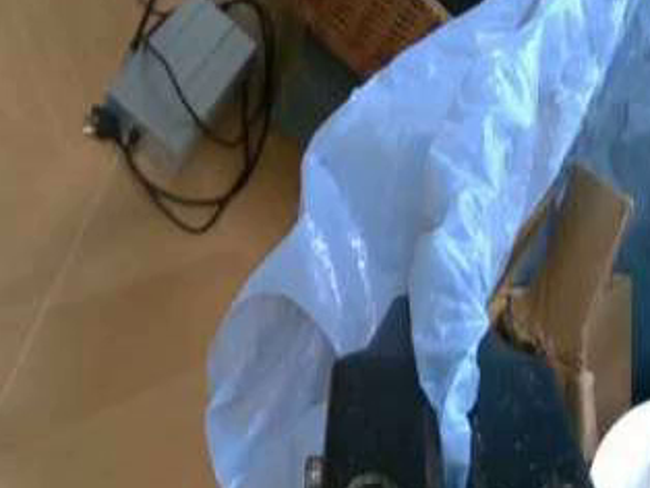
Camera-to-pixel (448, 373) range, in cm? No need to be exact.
10
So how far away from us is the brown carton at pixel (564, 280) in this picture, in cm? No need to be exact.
16
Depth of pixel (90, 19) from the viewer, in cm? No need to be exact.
113
